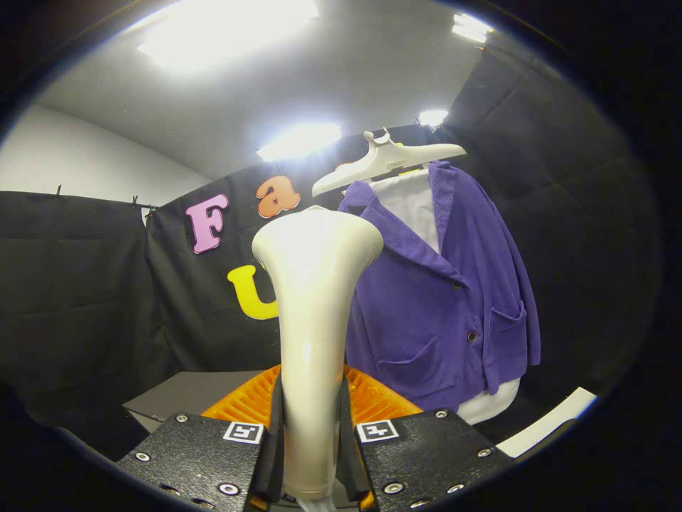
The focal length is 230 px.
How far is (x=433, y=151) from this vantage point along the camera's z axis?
1.459 feet

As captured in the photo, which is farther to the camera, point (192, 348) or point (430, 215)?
point (192, 348)

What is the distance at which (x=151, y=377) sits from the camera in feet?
2.198

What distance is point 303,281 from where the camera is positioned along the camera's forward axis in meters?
0.123

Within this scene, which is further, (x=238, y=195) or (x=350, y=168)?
(x=238, y=195)

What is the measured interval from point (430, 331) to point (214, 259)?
39.73 inches

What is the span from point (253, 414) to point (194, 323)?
114.1 centimetres

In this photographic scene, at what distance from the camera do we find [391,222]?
396mm

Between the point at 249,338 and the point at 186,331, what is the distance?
1.155 ft

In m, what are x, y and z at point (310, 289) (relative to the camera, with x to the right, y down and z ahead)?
(-0.016, 0.020, 0.121)

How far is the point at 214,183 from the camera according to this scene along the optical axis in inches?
42.45

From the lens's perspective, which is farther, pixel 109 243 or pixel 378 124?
pixel 378 124

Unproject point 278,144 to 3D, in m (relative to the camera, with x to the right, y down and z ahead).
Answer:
(-0.756, -1.678, 2.619)

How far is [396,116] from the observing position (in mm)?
2567

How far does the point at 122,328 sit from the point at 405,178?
1251 millimetres

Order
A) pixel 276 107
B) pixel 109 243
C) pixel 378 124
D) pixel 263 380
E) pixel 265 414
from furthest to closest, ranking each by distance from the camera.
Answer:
pixel 378 124, pixel 276 107, pixel 109 243, pixel 263 380, pixel 265 414

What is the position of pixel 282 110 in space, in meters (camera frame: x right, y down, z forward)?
(-0.544, -1.781, 1.957)

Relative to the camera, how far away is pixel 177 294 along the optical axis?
3.116ft

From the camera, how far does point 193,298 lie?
969mm

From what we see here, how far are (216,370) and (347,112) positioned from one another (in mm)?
3060

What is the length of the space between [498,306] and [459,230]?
0.180 m

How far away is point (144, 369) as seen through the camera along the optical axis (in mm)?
659

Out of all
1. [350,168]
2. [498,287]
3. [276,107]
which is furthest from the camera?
[276,107]
